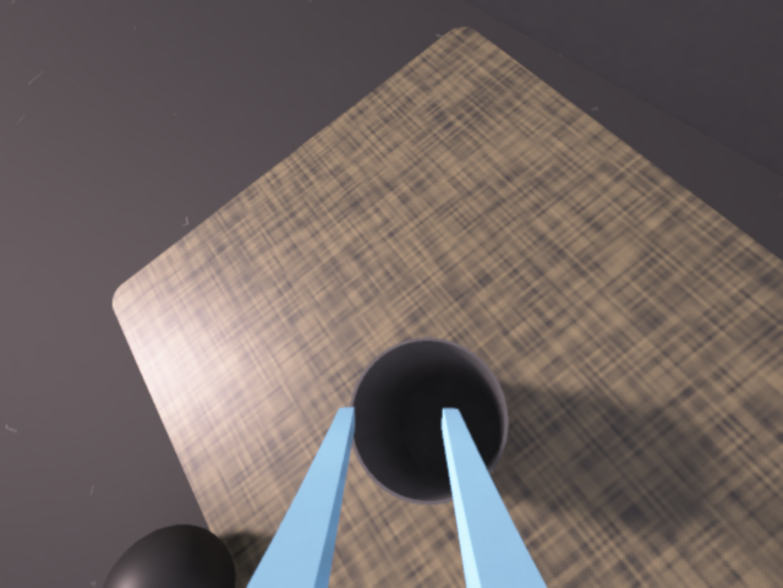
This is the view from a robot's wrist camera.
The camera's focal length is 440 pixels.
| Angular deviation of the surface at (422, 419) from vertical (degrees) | 90 |
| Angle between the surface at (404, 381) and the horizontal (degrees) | 88 |
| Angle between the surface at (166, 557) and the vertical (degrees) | 41 |
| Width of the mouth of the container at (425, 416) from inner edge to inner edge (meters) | 0.053 |
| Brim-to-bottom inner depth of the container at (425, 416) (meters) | 0.079 |
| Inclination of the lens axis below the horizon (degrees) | 67 |
